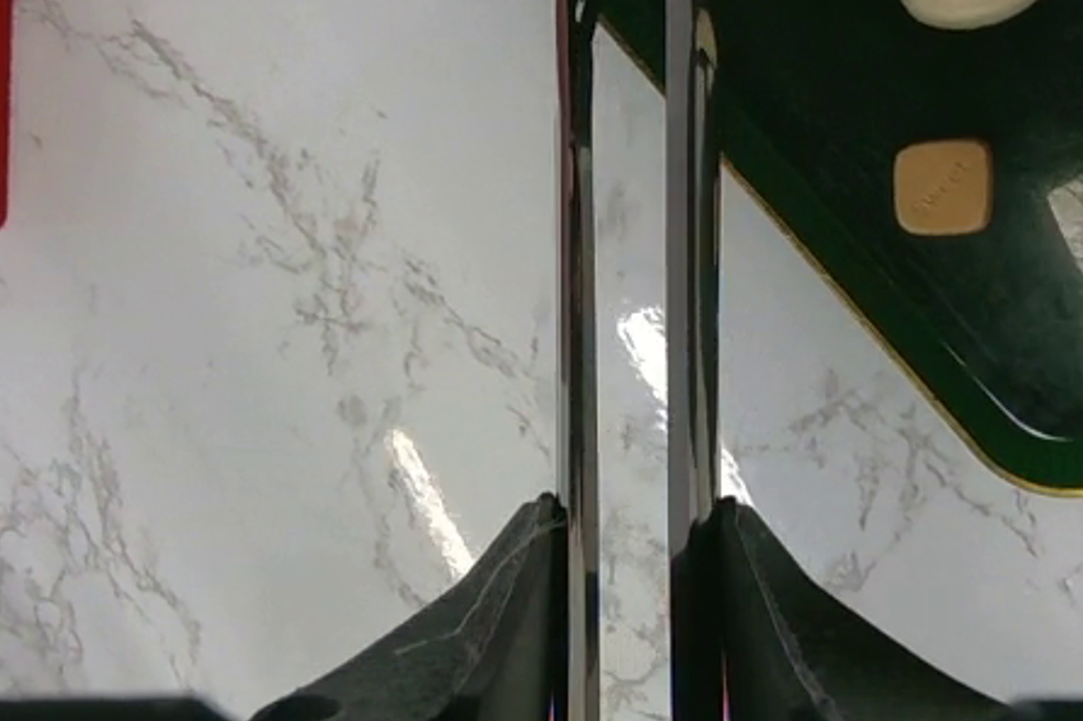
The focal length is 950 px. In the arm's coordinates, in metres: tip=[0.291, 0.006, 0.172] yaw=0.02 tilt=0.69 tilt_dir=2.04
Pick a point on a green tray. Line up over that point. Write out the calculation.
Green tray: pixel (1045, 367)
Going straight down, the gripper lands at: (820, 336)
Error right in the picture ≈ 0.067 m
Error up in the picture ≈ -0.004 m
Picture right, in the arm's axes = (cos(yaw), sin(yaw)) = (cos(0.02), sin(0.02)) = (1.000, 0.020)
Picture up, in the arm's axes = (-sin(yaw), cos(yaw)) = (-0.020, 1.000)
Move = error right × picture right + error up × picture up = 0.067 × (1.000, 0.020) + (-0.004) × (-0.020, 1.000) = (0.067, -0.003) m
New position = tip + move = (0.291, 0.006) + (0.067, -0.003) = (0.358, 0.003) m
Length of the move = √(0.067² + (-0.003)²) = 0.067 m
Lined up already (within 0.02 m)? 0.067 ≥ 0.02, so no
